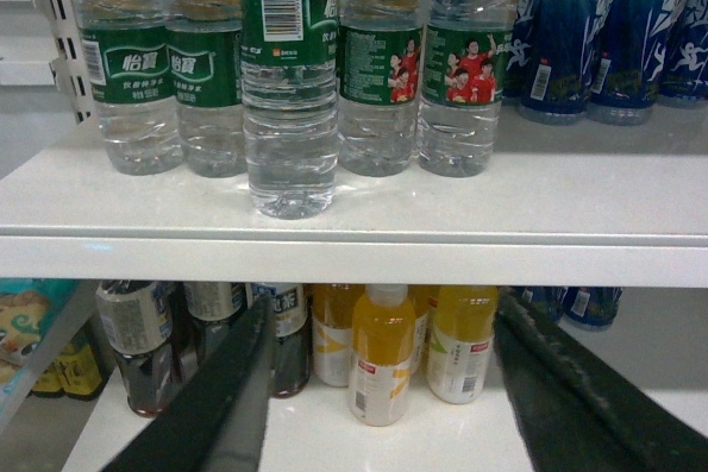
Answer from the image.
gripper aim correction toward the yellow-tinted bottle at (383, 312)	Right 0.033 metres; down 0.253 metres
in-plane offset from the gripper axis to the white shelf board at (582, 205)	Right 0.174 metres; down 0.112 metres
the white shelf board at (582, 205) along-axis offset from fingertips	0.233 metres
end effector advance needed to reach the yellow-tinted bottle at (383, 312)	0.265 metres
